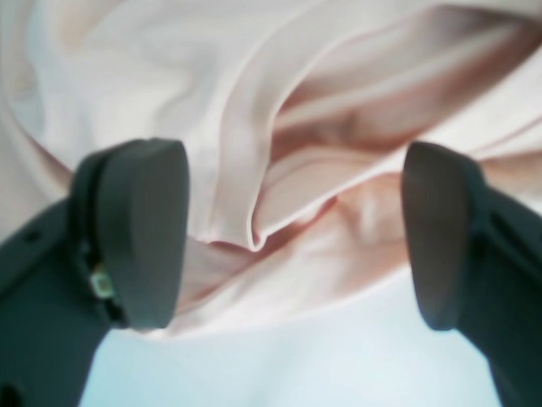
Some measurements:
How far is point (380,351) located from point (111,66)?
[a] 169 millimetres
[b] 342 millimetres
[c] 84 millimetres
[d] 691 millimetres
a
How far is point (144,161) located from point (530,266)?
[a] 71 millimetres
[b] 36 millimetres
a
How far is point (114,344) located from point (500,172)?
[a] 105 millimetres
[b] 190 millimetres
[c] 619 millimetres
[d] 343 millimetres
b
